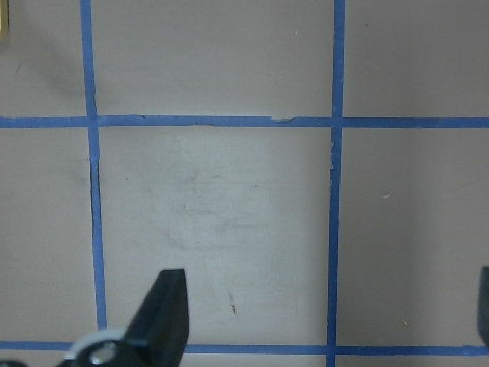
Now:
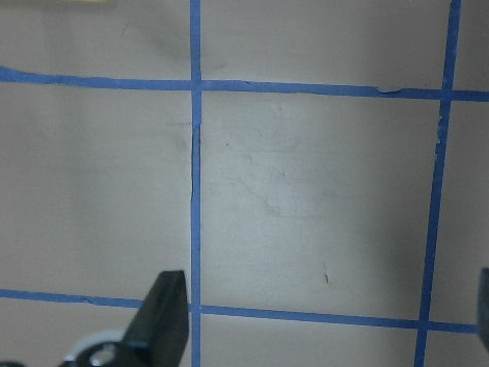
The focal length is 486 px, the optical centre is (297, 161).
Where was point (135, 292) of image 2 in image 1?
[42, 334]
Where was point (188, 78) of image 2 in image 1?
[83, 114]
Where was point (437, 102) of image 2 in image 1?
[329, 129]
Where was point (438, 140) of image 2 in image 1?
[332, 166]
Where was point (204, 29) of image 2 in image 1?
[97, 66]
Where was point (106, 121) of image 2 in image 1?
[2, 160]
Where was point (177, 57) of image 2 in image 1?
[71, 94]
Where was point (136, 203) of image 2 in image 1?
[36, 242]
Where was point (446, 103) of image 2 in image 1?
[338, 130]
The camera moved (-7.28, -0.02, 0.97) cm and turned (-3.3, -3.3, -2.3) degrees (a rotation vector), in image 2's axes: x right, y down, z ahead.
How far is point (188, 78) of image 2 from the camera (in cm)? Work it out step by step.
In image 1: (83, 114)
Lens distortion: small
Corrected for the turn = (83, 114) rotated by (3.3, 3.3, 2.3) degrees = (117, 79)
Parallax in x = 117 - 188 = -71 px
Pixels from centre = 117 - 297 = -180 px
Depth = (focal length × move right - pixels from centre × move ahead) / parallax = (486 × (-7.28) - (-180) × 0.97) / (-71) = (-3538.08 - (-174.6)) / (-71) = -3363.48 / (-71) = 47.4 cm
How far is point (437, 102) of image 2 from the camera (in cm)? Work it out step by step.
In image 1: (329, 129)
Lens distortion: small
Corrected for the turn = (329, 129) rotated by (3.3, 3.3, 2.3) degrees = (359, 102)
Parallax in x = 359 - 437 = -78 px
Pixels from centre = 359 - 297 = 62 px
Depth = (focal length × move right - pixels from centre × move ahead) / parallax = (486 × (-7.28) - 62 × 0.97) / (-78) = (-3538.08 - 60.14) / (-78) = -3598.22 / (-78) = 46.1 cm
